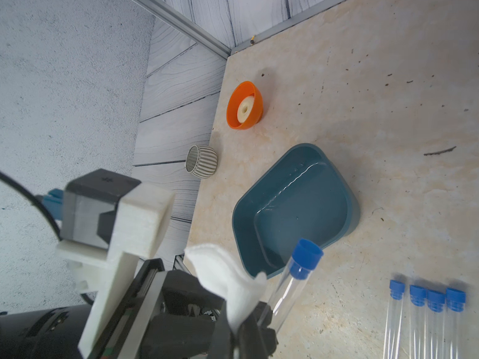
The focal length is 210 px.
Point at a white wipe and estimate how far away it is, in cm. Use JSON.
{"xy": [236, 293], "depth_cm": 8.2}
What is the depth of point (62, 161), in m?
0.528
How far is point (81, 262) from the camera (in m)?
0.095
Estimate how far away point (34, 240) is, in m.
0.525
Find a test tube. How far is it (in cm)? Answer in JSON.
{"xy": [398, 286], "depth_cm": 26.6}
